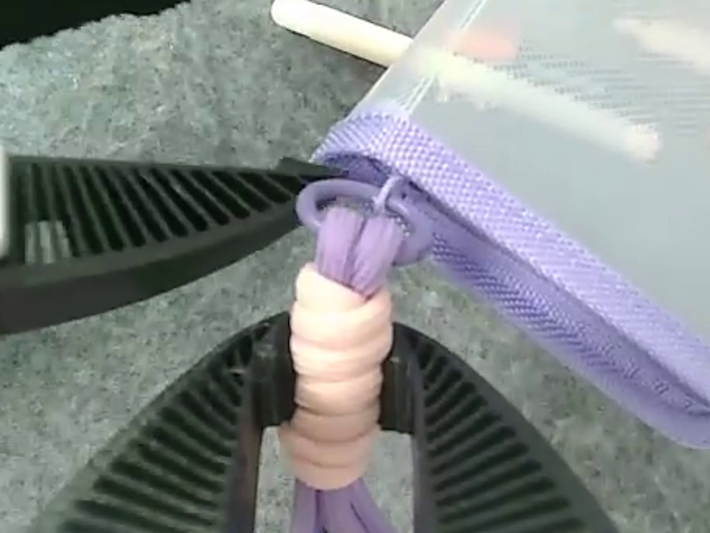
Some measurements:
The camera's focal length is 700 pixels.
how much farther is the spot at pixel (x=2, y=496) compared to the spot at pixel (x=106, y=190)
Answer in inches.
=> Just about 4.0 inches.
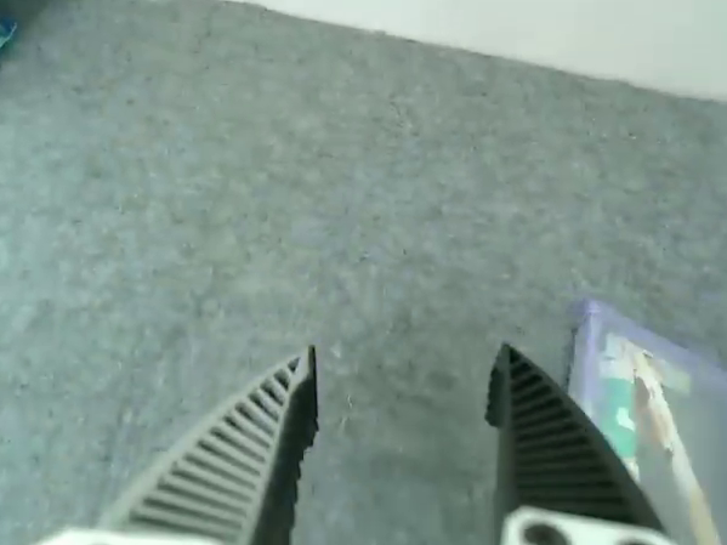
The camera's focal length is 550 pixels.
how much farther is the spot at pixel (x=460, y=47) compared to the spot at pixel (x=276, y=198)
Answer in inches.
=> Just about 3.7 inches.
